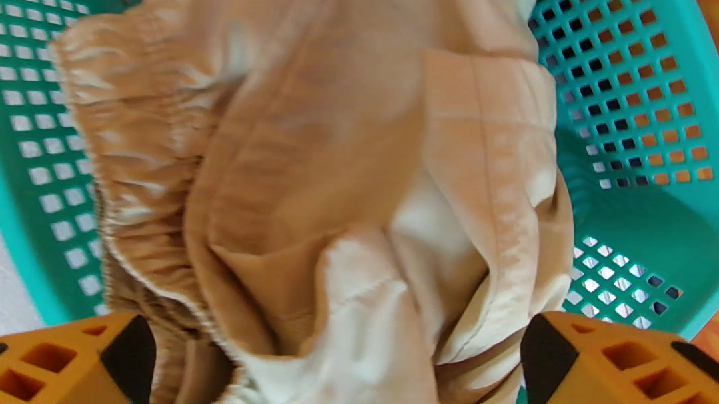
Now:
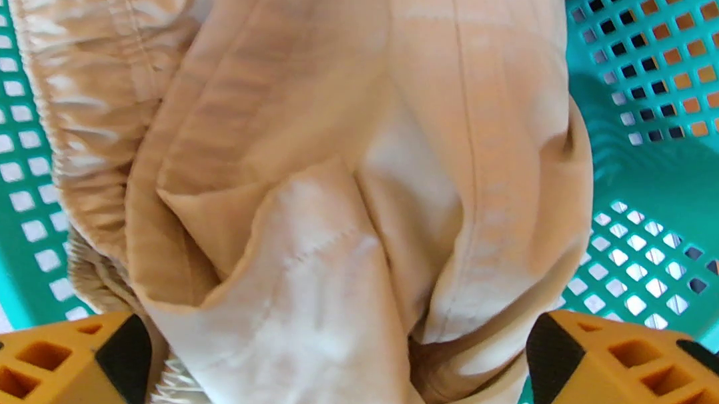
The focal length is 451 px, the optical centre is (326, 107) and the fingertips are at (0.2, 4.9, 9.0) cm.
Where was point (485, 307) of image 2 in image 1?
[495, 339]
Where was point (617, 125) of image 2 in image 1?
[590, 171]
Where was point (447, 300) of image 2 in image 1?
[467, 335]
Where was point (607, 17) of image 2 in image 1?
[586, 83]
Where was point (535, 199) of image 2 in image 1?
[532, 255]
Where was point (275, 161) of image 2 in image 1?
[306, 215]
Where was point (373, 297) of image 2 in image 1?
[404, 332]
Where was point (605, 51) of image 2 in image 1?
[582, 110]
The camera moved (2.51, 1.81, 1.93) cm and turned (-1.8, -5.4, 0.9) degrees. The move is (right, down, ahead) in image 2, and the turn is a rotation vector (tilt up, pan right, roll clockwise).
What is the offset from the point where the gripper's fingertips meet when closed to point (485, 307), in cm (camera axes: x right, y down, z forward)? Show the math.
In image 1: (495, 339)
Lens distortion: too large to triangulate
Depth by eye ≈ 8.9 cm
Right of the camera ≈ 3.6 cm
Down from the camera ≈ 4.5 cm
From the fingertips = (right, down, depth) - fingertips = (3.6, 4.5, 8.9) - (0.2, 4.9, 9.0) = (3.4, -0.4, -0.1) cm
Is that point where the fingertips would close? maybe
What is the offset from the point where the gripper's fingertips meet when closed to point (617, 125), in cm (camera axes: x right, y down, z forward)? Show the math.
In image 1: (590, 171)
Lens distortion: too large to triangulate
Depth by eye ≈ 18.1 cm
Right of the camera ≈ 14.0 cm
Down from the camera ≈ 0.8 cm
From the fingertips = (right, down, depth) - fingertips = (14.0, 0.8, 18.1) - (0.2, 4.9, 9.0) = (13.8, -4.1, 9.1) cm
Is that point where the fingertips would close? no
